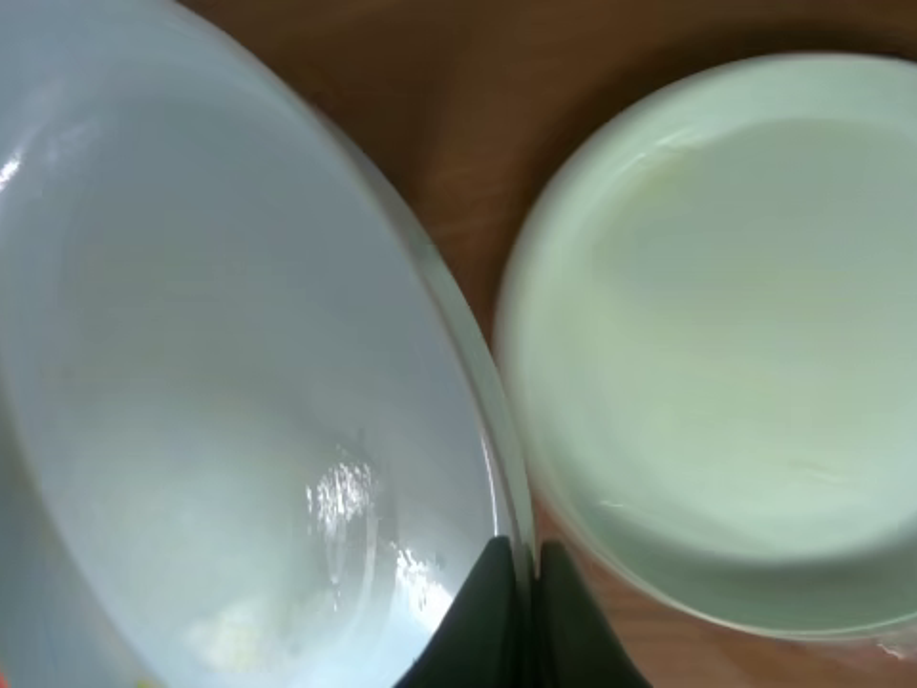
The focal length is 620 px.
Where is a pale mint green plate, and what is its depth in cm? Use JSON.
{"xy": [818, 327], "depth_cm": 21.1}
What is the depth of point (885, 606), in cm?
21.1
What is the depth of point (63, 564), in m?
0.16
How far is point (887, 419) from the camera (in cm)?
20.9
